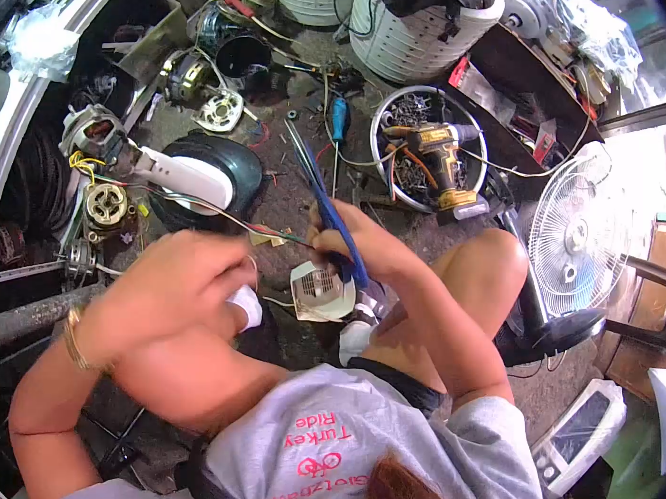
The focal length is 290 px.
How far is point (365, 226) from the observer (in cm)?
30.4

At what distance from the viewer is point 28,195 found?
1.283 ft

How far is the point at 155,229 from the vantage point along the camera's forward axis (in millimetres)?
681

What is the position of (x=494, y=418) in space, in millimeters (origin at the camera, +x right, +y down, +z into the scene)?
(165, 156, 217)

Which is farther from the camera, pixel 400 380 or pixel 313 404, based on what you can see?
pixel 400 380

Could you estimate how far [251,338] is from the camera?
2.422 feet

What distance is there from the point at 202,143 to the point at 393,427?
71.6 cm

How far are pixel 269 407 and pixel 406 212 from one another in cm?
57.2

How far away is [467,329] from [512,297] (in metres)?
0.17

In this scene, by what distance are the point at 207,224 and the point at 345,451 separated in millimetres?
565

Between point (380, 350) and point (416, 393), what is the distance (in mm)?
103

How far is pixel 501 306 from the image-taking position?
16.25 inches

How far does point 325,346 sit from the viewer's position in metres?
0.72

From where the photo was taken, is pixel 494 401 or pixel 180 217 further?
pixel 180 217

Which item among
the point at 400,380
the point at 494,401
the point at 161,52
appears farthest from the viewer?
the point at 161,52

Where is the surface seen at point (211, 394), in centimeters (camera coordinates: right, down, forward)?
(-14.7, 18.6, 31.6)

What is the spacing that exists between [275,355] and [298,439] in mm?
540

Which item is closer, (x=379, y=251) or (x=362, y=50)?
(x=379, y=251)

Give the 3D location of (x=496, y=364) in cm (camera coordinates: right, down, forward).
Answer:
(21.7, 14.1, 31.4)

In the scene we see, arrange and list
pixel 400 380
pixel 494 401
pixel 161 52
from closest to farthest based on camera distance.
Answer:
pixel 494 401 → pixel 400 380 → pixel 161 52

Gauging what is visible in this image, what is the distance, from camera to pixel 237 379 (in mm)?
346

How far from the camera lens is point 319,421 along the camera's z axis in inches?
9.56

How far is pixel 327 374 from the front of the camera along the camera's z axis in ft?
1.20
